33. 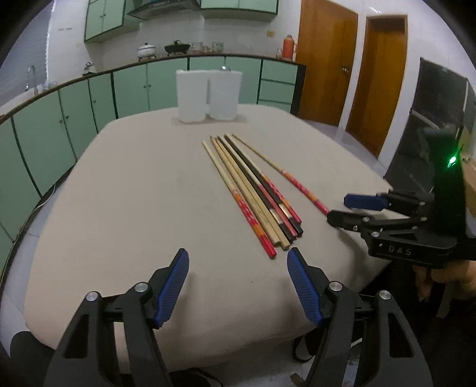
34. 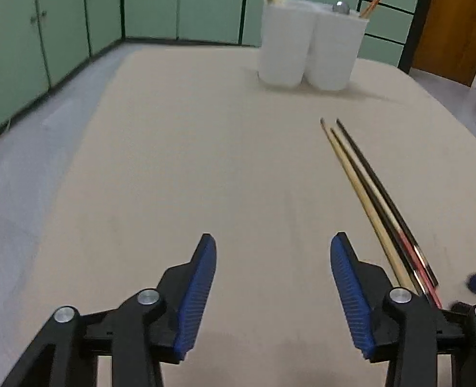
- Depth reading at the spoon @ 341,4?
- approximately 14.6 in
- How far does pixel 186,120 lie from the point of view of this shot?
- approximately 13.1 in
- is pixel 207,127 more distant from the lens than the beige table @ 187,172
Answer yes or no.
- yes
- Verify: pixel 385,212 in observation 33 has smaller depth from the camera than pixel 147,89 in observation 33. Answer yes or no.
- yes
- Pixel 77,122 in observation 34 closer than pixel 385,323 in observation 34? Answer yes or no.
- no
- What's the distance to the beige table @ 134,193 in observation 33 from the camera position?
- approximately 7.7 in
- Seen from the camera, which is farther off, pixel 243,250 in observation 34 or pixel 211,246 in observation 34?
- pixel 243,250 in observation 34
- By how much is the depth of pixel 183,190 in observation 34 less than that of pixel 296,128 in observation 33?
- 6.3 in
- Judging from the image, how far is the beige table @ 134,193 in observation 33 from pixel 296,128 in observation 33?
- approximately 15.4 in
